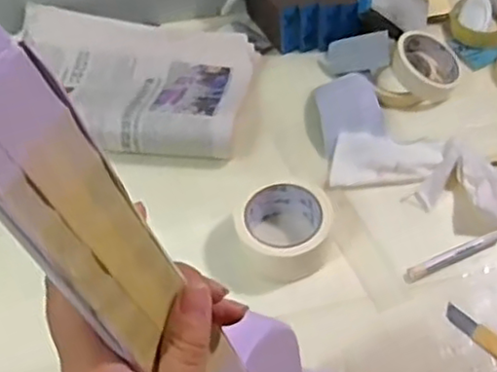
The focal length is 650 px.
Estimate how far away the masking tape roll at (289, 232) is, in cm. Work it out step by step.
Edges: (283, 181), (283, 283)
Actual size ≈ 10.6 cm
Size in the image = 283 - 181 = 102 px
Depth = focal length · actual size / size in the image = 650 · 10.6 / 102 = 67.5 cm
